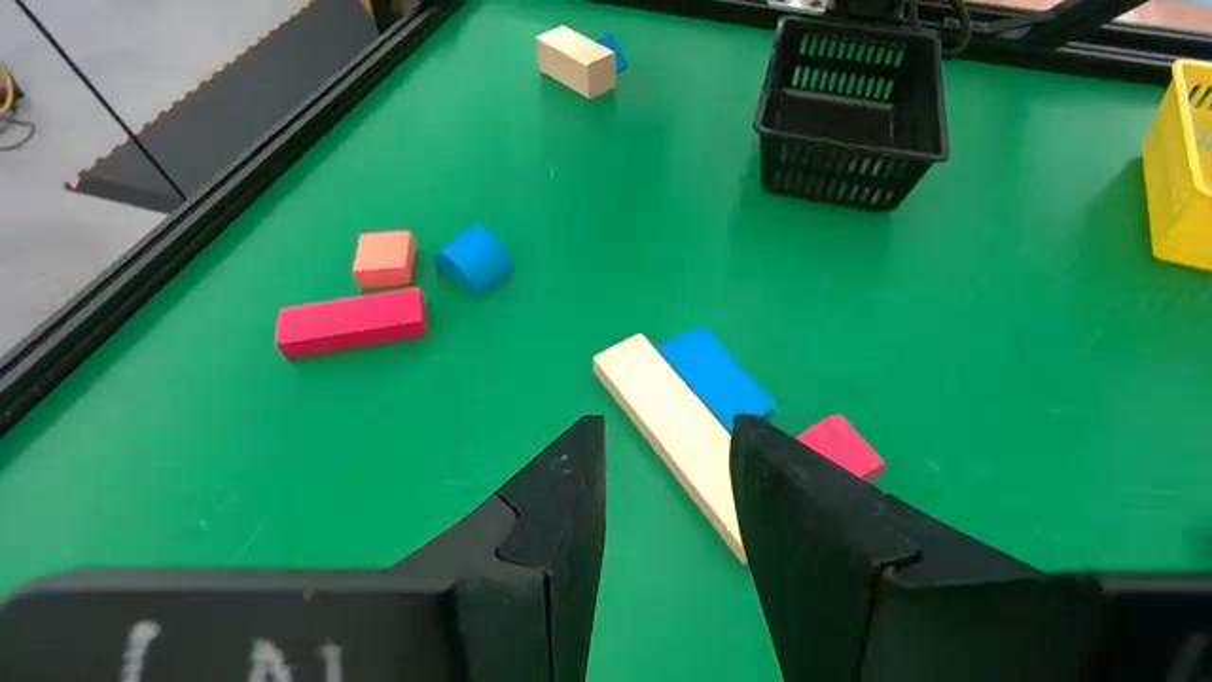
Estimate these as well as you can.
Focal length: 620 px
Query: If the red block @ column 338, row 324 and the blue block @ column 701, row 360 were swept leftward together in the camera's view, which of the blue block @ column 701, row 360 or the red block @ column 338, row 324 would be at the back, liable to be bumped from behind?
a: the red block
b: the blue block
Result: b
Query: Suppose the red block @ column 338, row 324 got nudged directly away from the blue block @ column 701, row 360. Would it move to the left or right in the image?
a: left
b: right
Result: a
